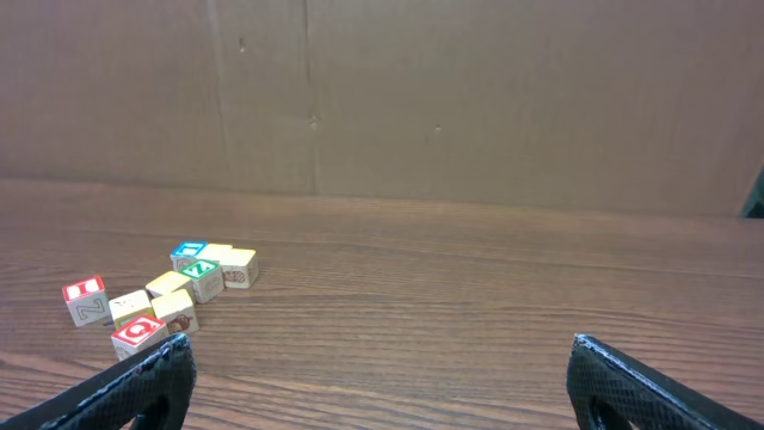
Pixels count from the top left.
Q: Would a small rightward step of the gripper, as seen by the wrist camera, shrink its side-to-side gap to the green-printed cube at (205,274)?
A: No.
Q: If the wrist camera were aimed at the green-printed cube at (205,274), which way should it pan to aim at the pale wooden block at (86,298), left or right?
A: Left.
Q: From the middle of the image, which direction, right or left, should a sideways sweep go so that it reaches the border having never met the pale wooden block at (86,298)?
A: Right.
